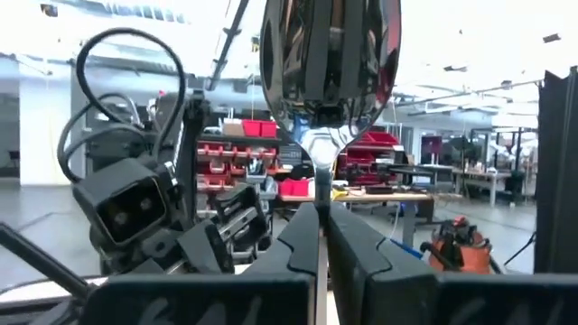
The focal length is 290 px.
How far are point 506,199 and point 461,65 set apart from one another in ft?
8.095

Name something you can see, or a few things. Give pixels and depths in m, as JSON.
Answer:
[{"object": "shiny spoon", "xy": [331, 54], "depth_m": 0.093}]

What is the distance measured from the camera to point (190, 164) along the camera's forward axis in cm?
52.5

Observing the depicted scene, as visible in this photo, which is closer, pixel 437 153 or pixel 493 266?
pixel 493 266

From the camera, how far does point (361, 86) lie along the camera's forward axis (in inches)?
3.82

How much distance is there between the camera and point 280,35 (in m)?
0.095

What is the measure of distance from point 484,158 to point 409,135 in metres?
1.377

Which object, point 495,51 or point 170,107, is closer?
point 170,107

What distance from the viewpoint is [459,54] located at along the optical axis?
4.344m

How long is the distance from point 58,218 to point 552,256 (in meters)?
5.017

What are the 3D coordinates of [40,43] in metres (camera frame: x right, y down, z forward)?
(-3.477, -1.673, 4.034)

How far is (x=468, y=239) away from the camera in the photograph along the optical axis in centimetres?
234.3

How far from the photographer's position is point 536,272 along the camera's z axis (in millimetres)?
2235

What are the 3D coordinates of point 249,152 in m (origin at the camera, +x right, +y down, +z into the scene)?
(-0.300, -0.089, 2.170)

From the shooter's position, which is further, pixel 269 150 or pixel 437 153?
pixel 437 153

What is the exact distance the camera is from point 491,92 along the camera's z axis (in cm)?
492.1

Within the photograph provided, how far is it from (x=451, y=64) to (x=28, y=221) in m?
6.236

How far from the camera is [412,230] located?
3.108m
